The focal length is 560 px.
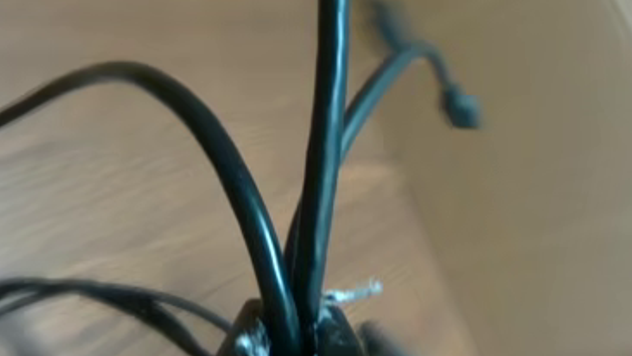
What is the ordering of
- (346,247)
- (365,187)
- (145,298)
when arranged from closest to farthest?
1. (145,298)
2. (346,247)
3. (365,187)

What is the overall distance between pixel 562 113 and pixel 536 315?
1.105 ft

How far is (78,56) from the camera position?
1.993ft

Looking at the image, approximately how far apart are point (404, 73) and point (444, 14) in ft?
0.393

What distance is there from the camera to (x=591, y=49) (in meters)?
0.810

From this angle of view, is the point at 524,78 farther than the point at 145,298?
Yes

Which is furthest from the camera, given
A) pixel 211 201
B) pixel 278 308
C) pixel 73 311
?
pixel 211 201

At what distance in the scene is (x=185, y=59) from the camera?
738 mm

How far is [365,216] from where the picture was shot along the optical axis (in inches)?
36.68

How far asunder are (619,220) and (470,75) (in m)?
0.311

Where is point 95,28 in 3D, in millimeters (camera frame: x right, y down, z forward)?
(-259, -176, 640)

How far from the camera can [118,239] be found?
1.866 feet

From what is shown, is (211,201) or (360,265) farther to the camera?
(360,265)

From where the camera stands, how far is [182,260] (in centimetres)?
62.1

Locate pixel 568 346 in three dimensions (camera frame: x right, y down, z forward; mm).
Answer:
(407, 270, 934)

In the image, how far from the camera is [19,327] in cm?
47.0

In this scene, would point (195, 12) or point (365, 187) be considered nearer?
point (195, 12)

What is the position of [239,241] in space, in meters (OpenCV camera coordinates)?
(-0.095, 0.076, 0.698)

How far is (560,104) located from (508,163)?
0.401 ft

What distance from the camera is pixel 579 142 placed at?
0.851 m

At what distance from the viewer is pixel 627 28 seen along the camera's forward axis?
78.2 cm

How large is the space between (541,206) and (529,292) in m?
0.150

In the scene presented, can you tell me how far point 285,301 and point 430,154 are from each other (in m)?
0.913
